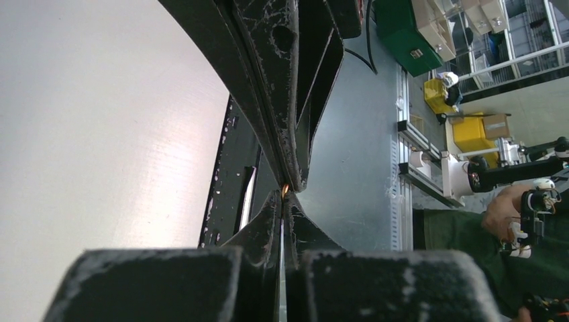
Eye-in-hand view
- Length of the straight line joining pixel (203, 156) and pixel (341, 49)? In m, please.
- 0.245 meters
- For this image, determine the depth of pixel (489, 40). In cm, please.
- 345.2 centimeters
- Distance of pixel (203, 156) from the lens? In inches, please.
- 13.8 inches
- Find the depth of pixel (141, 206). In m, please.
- 0.291 meters
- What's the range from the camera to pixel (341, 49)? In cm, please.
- 14.8 centimeters
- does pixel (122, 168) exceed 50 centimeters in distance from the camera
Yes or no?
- No
